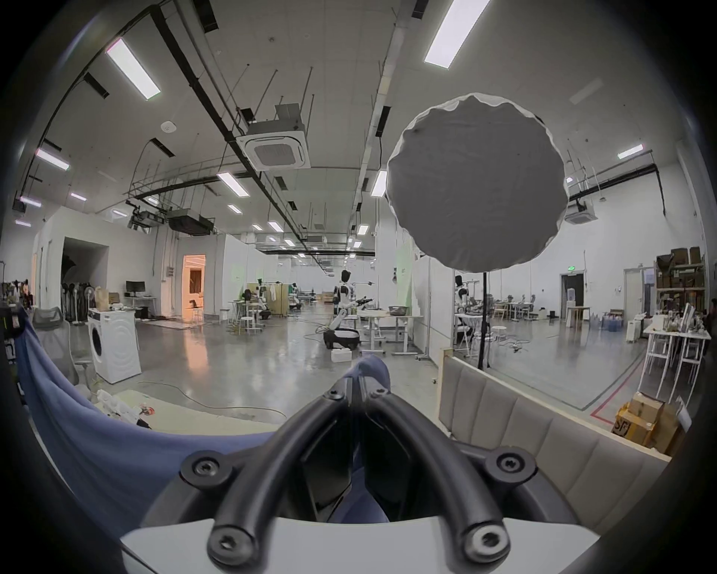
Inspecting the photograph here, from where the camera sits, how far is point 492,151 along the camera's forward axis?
603 millimetres

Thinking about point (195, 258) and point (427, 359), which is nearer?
point (427, 359)

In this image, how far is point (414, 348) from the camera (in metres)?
3.91

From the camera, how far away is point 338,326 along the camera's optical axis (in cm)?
420.3

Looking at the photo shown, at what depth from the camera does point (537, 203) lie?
63.4 cm

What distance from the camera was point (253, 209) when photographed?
682.6 centimetres

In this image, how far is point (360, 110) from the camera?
145.38 inches

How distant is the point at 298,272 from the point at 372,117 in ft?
17.32

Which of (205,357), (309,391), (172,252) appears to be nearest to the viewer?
(309,391)

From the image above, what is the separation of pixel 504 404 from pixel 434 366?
2.69 metres

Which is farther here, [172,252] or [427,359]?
[172,252]

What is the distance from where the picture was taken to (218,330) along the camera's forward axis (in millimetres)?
4837

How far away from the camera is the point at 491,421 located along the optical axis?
548 mm

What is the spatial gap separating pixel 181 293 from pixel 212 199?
348.8cm

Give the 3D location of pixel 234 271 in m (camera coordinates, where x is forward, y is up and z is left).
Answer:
(6.476, 0.553, 4.271)

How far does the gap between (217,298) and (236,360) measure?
3946 mm

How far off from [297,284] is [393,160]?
6574 mm

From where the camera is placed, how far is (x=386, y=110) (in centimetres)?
360.0

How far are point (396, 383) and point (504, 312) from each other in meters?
7.34

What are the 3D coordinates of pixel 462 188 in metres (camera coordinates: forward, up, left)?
(0.759, 0.415, -0.431)

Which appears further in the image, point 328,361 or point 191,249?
point 191,249

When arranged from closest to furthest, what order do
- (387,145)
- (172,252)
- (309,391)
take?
(309,391) → (387,145) → (172,252)

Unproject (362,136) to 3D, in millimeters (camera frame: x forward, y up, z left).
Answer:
(4568, 3883, -89)
